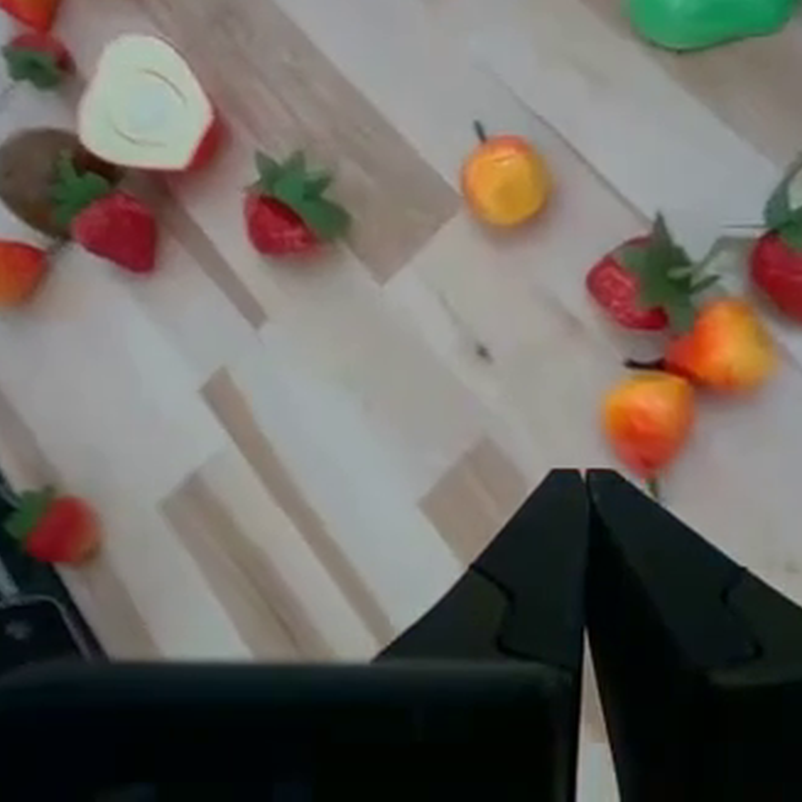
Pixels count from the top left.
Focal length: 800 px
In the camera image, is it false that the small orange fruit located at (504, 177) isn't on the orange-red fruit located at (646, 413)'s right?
no

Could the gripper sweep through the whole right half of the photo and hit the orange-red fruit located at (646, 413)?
yes

